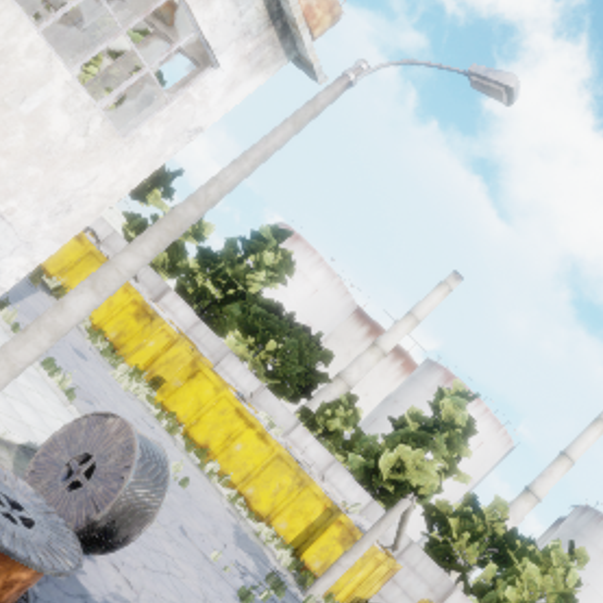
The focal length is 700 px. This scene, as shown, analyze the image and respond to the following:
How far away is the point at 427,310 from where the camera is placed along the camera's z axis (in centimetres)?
7022

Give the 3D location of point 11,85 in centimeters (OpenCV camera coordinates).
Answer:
(-485, -364, 1427)

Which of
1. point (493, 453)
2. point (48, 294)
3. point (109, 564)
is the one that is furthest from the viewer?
point (493, 453)

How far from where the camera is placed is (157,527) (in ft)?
53.7

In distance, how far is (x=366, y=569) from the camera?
25.4 metres

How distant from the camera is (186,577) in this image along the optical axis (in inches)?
587

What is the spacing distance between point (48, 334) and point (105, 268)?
1.30m

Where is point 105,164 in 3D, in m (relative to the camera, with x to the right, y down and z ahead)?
(-3.87, -2.73, 16.35)

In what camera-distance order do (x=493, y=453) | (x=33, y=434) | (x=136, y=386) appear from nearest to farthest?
(x=33, y=434) → (x=136, y=386) → (x=493, y=453)

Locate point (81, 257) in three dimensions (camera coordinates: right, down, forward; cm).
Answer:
(-962, -168, 3546)

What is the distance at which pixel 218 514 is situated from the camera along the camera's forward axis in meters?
22.7

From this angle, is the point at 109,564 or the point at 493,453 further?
the point at 493,453

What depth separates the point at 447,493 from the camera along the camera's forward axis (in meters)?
64.1

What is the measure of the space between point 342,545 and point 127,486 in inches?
650

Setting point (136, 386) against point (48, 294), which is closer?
point (136, 386)

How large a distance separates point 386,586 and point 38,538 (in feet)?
83.9

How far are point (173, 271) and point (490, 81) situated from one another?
3938 cm

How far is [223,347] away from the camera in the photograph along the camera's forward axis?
131 ft

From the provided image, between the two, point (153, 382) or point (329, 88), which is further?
point (153, 382)

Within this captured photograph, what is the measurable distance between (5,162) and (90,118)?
5.85ft

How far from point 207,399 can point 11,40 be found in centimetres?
1842

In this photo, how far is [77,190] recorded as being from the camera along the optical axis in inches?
643

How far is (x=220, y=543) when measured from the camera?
779 inches
